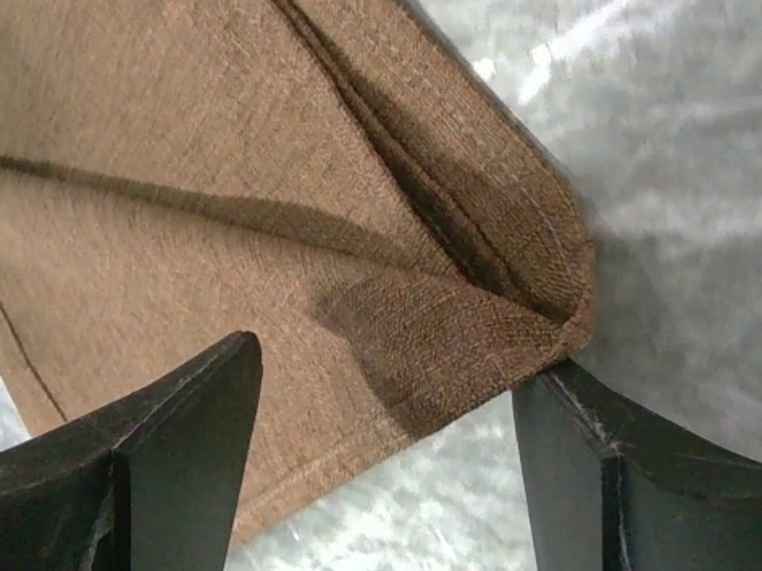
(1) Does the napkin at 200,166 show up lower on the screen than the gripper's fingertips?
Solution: no
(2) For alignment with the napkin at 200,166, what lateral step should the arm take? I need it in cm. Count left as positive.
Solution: +5.4
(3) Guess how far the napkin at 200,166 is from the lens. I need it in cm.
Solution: 19.6
